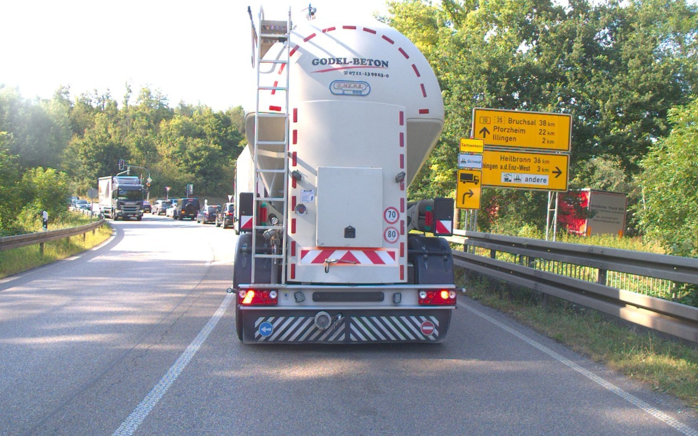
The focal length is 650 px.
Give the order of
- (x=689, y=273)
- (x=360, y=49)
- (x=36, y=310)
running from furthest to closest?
(x=36, y=310) → (x=689, y=273) → (x=360, y=49)

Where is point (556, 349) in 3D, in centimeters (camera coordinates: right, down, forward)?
(242, 147, 757)

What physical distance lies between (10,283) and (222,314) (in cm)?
666

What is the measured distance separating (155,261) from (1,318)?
10.3m

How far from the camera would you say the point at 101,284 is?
13356mm

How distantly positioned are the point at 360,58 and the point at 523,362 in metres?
3.68

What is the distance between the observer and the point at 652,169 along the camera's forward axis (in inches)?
625

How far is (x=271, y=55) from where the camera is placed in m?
7.70

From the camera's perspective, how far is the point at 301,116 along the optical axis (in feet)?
24.5

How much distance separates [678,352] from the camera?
23.6ft

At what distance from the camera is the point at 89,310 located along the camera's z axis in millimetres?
9913

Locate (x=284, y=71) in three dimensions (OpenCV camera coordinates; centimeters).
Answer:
(-75, -163, 755)

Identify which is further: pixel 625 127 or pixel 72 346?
pixel 625 127

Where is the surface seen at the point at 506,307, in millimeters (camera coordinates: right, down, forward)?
(2542, 1383, 10464)

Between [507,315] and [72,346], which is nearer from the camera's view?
[72,346]

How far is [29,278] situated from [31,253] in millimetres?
5163

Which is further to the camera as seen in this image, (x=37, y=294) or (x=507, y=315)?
(x=37, y=294)

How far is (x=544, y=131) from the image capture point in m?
17.8

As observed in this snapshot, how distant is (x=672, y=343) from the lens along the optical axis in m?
7.74

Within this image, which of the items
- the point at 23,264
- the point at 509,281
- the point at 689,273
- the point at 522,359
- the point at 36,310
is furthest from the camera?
the point at 23,264

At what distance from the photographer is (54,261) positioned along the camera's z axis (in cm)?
1876

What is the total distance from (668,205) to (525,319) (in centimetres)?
847

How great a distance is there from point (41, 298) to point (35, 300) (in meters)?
0.17
